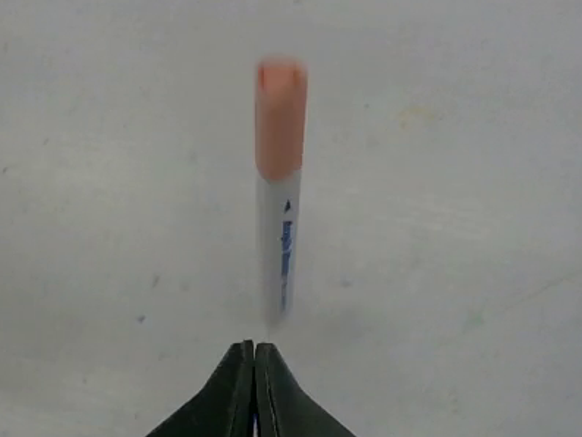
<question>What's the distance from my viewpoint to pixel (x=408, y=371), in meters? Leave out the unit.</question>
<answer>0.274</answer>
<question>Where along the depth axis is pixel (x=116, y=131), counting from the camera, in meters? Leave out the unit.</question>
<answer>0.294</answer>
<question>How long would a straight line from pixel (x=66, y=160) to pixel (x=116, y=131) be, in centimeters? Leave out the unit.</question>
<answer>3.0</answer>
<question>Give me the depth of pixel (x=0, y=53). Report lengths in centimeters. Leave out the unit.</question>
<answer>30.2</answer>
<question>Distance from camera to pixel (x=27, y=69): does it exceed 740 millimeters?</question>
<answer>No</answer>
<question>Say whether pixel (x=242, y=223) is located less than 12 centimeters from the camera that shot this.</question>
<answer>No</answer>
